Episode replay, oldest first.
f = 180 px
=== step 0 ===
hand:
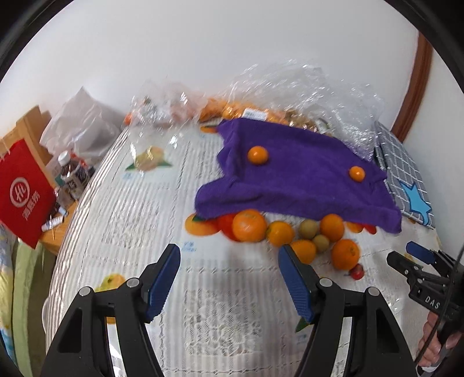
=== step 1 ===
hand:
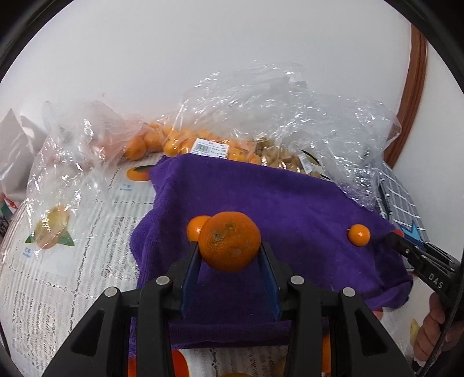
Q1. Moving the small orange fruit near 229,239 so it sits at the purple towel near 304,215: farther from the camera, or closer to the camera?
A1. farther

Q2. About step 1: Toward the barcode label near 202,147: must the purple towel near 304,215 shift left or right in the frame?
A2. left

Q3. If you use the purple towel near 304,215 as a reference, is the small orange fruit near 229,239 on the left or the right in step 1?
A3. left

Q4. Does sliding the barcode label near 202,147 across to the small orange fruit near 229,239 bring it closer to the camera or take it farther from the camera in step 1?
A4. closer

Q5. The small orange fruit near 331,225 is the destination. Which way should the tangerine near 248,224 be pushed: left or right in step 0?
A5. right

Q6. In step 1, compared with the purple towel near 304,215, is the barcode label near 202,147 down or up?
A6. up

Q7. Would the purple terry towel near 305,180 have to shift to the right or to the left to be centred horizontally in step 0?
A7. left

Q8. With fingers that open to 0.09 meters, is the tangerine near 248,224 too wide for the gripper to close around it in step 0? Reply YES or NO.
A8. NO

